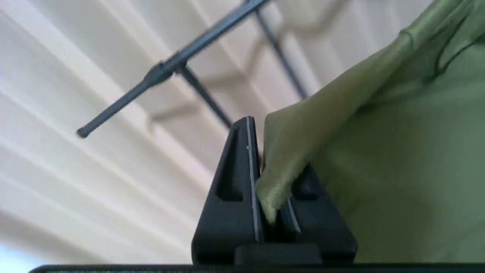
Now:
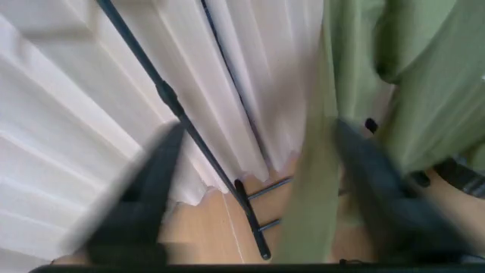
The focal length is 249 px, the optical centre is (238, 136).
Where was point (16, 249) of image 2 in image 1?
out of view
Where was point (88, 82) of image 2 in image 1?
[195, 146]
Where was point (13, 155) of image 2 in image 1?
[144, 203]
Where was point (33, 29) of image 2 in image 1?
[159, 112]
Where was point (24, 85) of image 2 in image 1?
[153, 150]
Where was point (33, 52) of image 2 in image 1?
[158, 129]
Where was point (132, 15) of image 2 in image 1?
[228, 91]
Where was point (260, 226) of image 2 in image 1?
out of view
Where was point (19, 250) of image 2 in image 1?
out of view
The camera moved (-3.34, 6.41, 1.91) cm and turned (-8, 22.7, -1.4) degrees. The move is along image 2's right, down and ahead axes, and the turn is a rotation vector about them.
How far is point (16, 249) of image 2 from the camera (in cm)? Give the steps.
Match in image 1: out of view, so can't triangulate
Depth by eye: about 110.3 cm
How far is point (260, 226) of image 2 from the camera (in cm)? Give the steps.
Match in image 1: out of view, so can't triangulate
Depth by eye: about 112.3 cm
